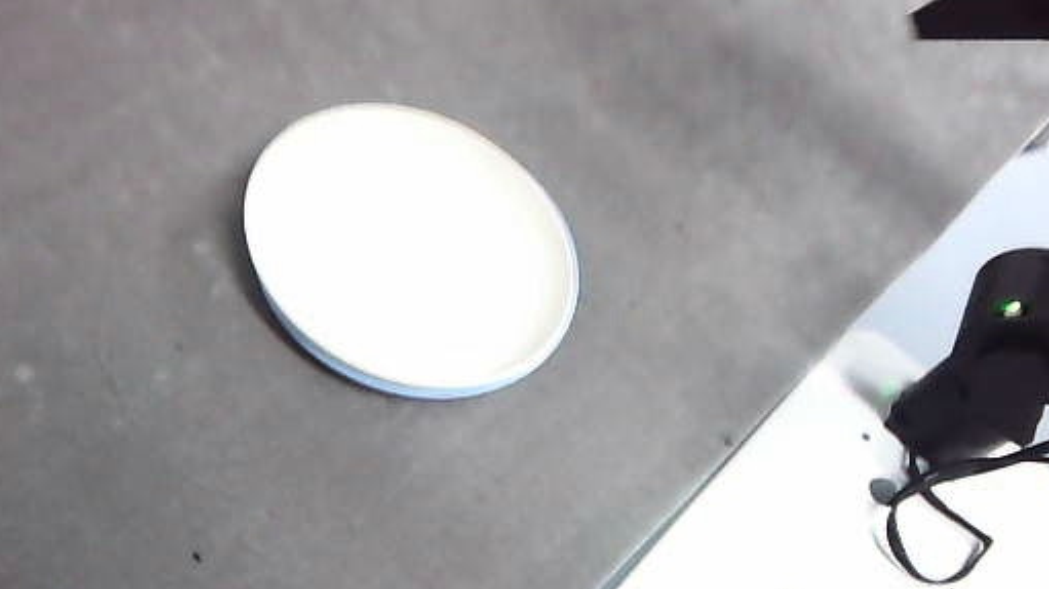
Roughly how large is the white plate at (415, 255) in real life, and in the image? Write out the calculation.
Actual size ≈ 19.9 cm
Edge pixels: (251, 251), (573, 251)
Size in pixels = 573 - 251 = 322 px
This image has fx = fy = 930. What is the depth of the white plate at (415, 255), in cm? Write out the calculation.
Depth = focal length * actual size / size in pixels = 930 * 19.9 / 322 = 57.5 cm
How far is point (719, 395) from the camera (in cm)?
58.3
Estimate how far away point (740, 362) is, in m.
0.598
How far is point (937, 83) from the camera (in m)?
0.775
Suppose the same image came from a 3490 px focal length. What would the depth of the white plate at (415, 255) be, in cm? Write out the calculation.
Depth = focal length * actual size / size in pixels = 3490 * 19.9 / 322 = 215.7 cm
